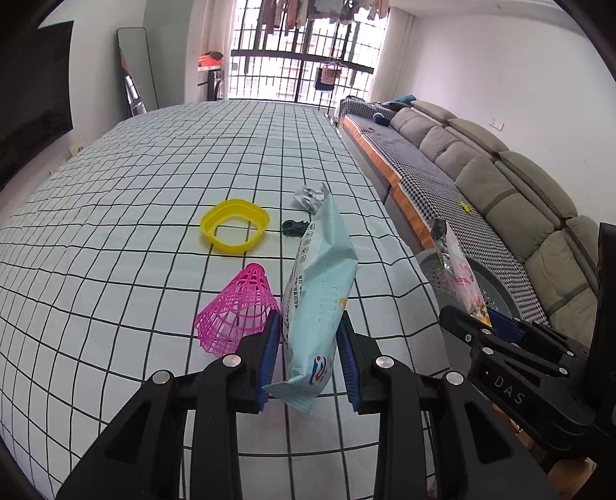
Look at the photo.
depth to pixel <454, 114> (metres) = 1.82
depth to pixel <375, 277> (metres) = 0.25
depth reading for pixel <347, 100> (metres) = 2.26
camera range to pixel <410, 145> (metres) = 1.90
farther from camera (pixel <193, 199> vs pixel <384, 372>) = pixel <193, 199>
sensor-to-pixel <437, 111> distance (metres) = 1.81
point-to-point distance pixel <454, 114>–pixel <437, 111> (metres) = 0.25
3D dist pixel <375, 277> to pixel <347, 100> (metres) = 2.75
